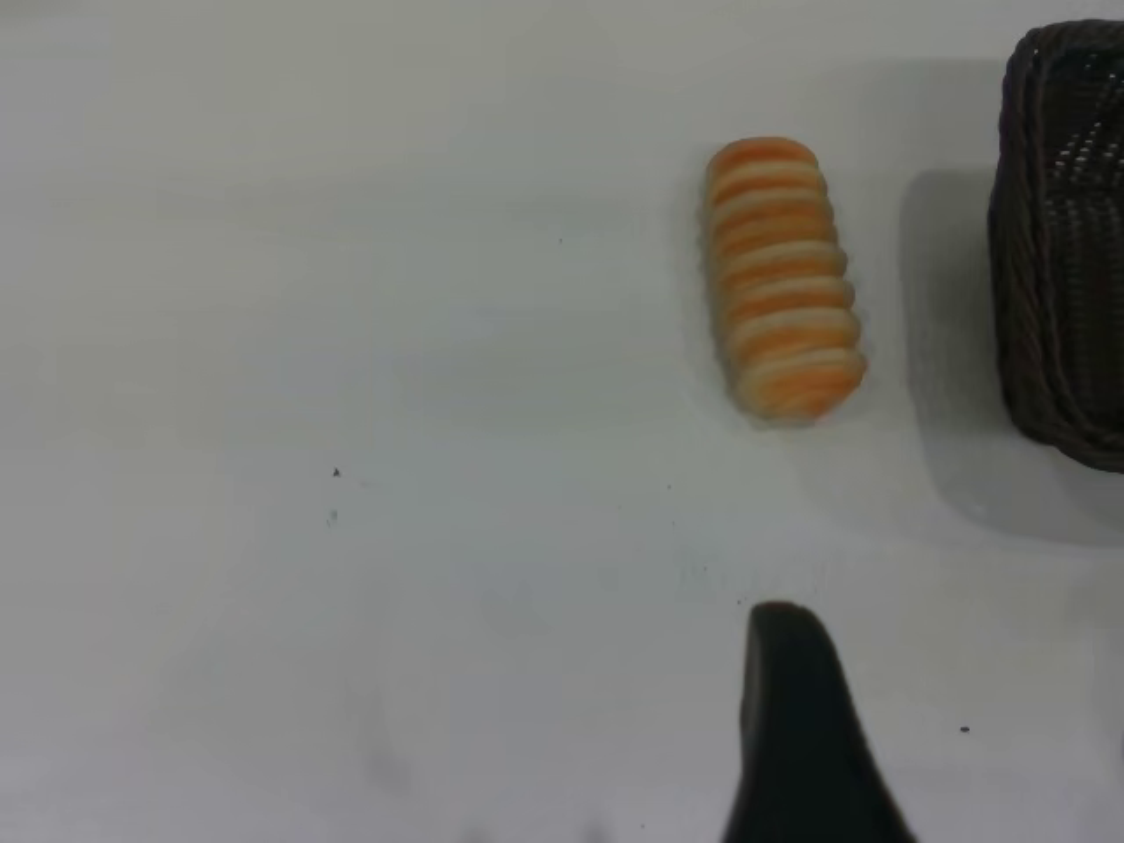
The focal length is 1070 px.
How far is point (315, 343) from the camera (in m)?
0.528
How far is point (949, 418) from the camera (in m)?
0.525
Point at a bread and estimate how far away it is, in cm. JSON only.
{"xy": [785, 324], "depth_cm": 49.8}
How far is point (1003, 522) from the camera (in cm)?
50.6
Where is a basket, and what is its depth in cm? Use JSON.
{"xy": [1056, 341], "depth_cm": 44.8}
